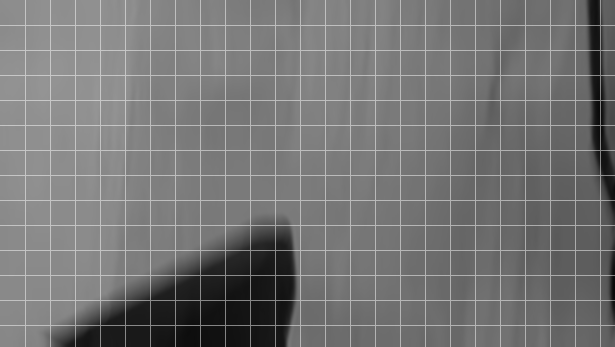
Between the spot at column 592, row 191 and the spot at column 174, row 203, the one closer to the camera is the spot at column 592, row 191.
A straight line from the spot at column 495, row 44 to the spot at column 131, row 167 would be 9 centimeters long.
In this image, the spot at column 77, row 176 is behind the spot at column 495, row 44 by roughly 6 centimeters.
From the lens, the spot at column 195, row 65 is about 19 centimeters away.
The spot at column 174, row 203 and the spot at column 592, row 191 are 10 centimeters apart.
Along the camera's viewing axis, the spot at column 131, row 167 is 20 centimeters out.
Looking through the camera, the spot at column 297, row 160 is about 17 centimeters away.
